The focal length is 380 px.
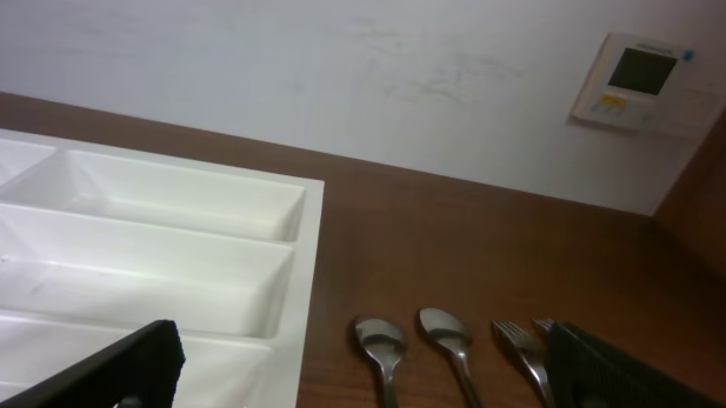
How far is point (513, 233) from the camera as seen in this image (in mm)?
527

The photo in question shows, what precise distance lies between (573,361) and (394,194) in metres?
0.47

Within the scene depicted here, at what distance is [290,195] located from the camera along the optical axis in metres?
0.41

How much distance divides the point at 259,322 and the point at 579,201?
0.60m

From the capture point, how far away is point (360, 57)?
21.74 inches

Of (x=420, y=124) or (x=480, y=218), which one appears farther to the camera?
(x=420, y=124)

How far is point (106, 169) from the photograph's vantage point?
384 millimetres

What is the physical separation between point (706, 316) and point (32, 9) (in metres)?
0.96

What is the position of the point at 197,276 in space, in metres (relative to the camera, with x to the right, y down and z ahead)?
(-0.142, 0.062, 0.325)

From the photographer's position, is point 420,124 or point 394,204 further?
point 420,124

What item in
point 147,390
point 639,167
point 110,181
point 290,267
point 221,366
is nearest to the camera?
point 147,390

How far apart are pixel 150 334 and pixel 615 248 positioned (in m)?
0.62

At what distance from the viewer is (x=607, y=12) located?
1.711 feet

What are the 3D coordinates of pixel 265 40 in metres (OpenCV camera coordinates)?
(-0.140, -0.234, 0.541)

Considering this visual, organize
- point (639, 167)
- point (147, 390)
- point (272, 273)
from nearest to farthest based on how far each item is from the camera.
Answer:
point (147, 390)
point (272, 273)
point (639, 167)

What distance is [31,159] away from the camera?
0.37m

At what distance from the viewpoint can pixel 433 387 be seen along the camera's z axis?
288mm

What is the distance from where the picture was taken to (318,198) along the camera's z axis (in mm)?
393

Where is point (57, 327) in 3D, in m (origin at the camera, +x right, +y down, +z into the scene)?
(-0.174, 0.071, 0.215)

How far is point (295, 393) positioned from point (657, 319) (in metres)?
0.42

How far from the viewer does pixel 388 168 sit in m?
0.62

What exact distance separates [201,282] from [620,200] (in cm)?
68.6

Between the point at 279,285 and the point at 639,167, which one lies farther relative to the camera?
the point at 639,167
